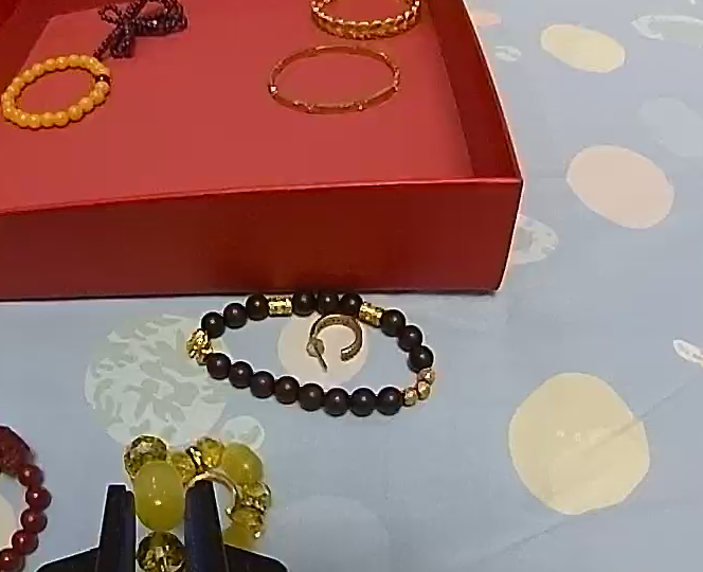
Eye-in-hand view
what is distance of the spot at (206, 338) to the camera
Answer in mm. about 209 mm
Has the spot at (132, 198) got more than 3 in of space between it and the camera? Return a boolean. true
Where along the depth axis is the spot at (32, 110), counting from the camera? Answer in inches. about 11.9 in
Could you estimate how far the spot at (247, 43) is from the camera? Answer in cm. about 32.6 cm
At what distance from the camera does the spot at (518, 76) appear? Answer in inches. about 11.9 in
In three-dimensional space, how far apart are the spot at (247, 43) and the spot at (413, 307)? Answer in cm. about 18.4 cm
